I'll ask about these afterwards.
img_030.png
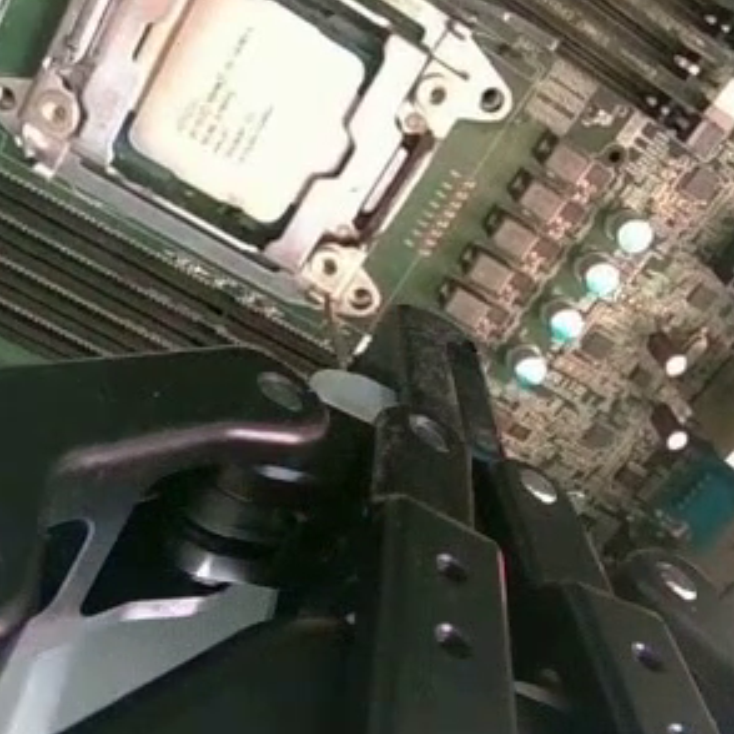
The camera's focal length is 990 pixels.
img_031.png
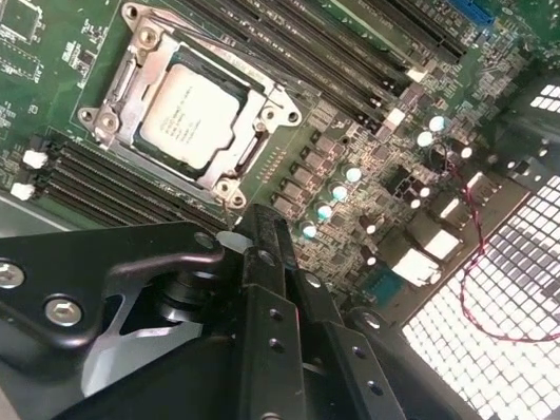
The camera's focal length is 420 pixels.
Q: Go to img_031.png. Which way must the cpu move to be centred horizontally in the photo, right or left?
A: right
